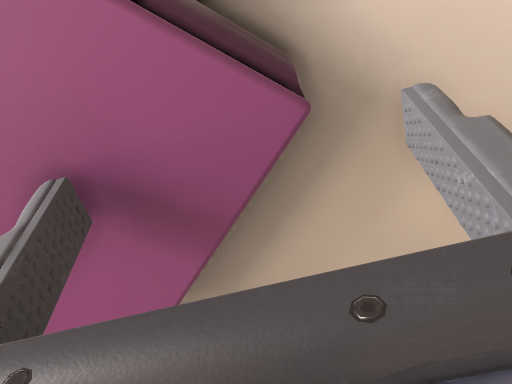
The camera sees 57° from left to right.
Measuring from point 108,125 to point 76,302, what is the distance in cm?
8.5

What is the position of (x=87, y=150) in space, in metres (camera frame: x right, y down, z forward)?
(-0.057, -0.014, 0.158)

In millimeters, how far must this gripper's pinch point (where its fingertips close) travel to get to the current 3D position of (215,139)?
10

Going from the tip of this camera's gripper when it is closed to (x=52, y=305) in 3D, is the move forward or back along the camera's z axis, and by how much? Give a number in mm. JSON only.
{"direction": "back", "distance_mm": 26}

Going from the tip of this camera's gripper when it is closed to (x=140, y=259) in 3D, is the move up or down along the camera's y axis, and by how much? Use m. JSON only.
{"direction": "down", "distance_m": 0.037}

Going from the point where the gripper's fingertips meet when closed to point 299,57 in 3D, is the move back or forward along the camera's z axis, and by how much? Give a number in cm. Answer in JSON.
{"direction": "forward", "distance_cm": 3.1}

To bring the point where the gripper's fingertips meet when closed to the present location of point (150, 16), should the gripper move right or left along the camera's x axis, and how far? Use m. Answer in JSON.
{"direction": "left", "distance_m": 0.024}

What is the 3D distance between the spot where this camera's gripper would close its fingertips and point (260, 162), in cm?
1.1

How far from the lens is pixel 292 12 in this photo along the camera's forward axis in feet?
0.582

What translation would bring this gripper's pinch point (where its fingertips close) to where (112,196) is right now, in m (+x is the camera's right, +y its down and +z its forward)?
(-0.045, 0.012, 0.013)

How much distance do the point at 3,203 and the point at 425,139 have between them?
0.476ft

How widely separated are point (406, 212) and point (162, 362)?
187 millimetres

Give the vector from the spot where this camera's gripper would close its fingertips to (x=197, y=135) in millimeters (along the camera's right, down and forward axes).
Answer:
(-13, -8, 0)

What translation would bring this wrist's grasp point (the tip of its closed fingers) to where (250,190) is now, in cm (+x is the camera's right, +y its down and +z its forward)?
(0.5, 1.0, 1.2)

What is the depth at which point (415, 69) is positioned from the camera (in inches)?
7.48

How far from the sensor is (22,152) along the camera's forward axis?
0.158 m

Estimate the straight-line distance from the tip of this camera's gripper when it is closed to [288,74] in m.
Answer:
0.034

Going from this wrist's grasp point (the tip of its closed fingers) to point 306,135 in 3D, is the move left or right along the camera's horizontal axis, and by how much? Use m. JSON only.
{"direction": "right", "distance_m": 0.029}

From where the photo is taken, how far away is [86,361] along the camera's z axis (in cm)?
6.6

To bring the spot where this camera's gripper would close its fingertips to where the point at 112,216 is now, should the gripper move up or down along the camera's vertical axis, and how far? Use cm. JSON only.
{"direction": "down", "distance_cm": 2.0}
